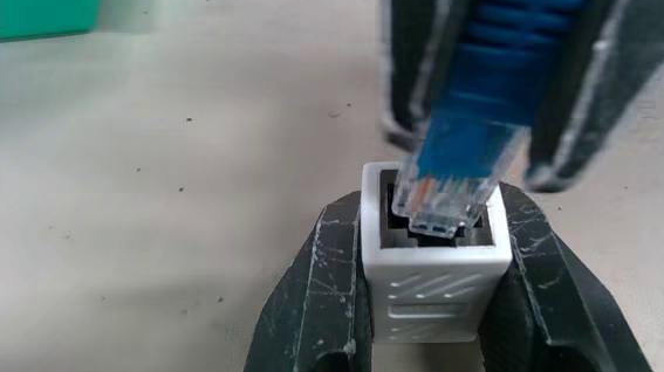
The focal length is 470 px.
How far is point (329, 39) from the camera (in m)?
0.138
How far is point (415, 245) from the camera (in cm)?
7.1
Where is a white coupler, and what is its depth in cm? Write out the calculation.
Location: (433, 268)
Opposite edges: (358, 252), (512, 252)
Size in pixels = 512 - 358 = 154 px
Actual size ~ 2.3 cm
Depth = focal length * actual size / size in pixels = 470 * 2.3 / 154 = 7.0 cm
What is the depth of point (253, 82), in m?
0.127
